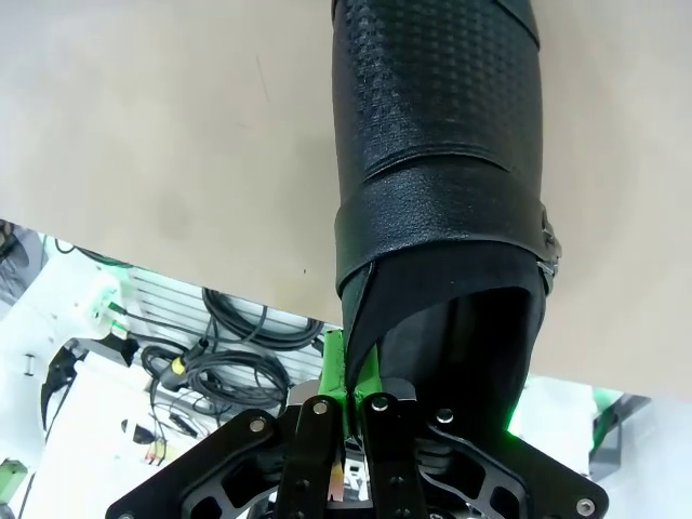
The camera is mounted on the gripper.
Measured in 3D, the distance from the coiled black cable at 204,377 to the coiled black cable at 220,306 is nine inches.
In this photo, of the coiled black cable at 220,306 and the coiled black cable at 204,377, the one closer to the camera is the coiled black cable at 220,306.
